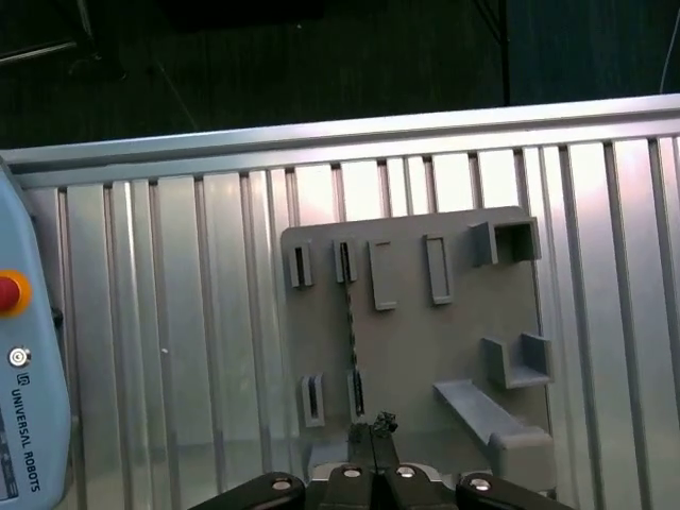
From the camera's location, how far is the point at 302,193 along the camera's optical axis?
1.176 feet

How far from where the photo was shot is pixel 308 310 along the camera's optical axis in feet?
1.15

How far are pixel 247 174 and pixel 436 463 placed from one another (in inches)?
11.50

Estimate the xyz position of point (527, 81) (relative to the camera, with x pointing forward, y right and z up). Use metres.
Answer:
(1.171, 0.530, 0.503)

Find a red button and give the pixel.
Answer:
(10, 292)

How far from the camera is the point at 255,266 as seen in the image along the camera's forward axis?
0.36 metres

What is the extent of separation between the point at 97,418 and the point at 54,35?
132.7 centimetres

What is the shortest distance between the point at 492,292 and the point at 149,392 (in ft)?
0.98

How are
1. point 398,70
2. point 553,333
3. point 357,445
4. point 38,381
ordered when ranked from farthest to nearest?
point 398,70, point 553,333, point 38,381, point 357,445

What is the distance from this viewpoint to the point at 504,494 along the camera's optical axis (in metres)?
0.11

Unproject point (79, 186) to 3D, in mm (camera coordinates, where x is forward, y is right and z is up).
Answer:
(357, -222, 63)

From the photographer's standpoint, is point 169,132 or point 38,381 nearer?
point 38,381

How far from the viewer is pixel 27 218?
12.81 inches

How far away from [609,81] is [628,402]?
115.4 cm

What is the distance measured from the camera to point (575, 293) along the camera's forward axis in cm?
36.0

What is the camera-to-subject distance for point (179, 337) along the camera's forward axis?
35.4cm

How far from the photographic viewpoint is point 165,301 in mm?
356

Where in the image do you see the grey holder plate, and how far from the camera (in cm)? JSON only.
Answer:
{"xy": [425, 339], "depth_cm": 34.9}

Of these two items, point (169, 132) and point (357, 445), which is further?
point (169, 132)
